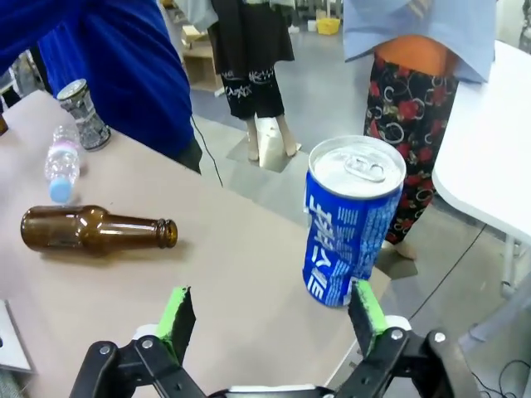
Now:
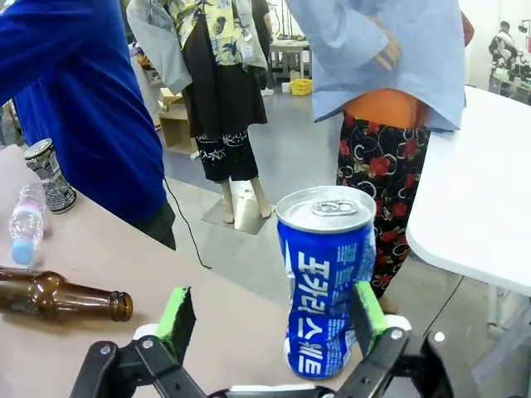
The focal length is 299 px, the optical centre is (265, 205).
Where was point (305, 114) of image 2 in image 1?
[331, 53]
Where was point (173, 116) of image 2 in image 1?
[197, 54]
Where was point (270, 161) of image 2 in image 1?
[296, 99]
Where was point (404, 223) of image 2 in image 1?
[429, 168]
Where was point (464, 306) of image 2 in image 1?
[480, 259]
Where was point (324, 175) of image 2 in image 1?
[351, 114]
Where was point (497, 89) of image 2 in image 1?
[527, 48]
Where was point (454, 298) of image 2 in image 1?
[471, 249]
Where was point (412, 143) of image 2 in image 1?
[441, 90]
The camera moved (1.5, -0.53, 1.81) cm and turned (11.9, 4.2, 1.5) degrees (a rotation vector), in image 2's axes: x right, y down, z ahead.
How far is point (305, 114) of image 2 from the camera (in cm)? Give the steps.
Match in image 1: (331, 53)
Lens distortion: too large to triangulate
Estimated depth ≈ 338.9 cm
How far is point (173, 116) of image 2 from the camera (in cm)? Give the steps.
Match in image 1: (197, 54)
Lens distortion: too large to triangulate
Estimated depth ≈ 251.2 cm
